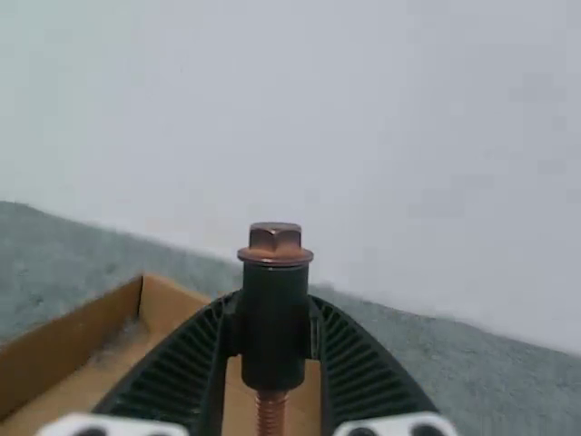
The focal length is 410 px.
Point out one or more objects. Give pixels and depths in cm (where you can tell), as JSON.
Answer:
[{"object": "copper bolt", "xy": [275, 242]}, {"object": "black sleeve", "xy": [271, 328], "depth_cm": 11.3}]

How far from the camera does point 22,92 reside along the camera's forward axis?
14.83 inches

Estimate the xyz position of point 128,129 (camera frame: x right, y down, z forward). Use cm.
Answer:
(-15.6, -8.1, 37.5)

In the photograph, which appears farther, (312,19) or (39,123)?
(39,123)

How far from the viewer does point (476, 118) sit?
0.32 meters

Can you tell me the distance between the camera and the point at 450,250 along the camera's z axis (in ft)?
1.21

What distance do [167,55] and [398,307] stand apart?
0.31 m

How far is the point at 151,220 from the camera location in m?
0.41

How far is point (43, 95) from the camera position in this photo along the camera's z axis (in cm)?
37.5

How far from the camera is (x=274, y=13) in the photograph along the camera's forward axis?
1.059ft

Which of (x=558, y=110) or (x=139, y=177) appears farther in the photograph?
(x=139, y=177)

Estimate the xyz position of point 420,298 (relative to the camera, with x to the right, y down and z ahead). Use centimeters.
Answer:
(11.6, 7.6, 39.0)

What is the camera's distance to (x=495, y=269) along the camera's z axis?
1.205 ft

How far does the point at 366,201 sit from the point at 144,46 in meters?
0.23

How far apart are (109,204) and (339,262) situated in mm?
233

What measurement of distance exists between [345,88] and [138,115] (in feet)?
0.61

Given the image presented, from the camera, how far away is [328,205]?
0.37 m
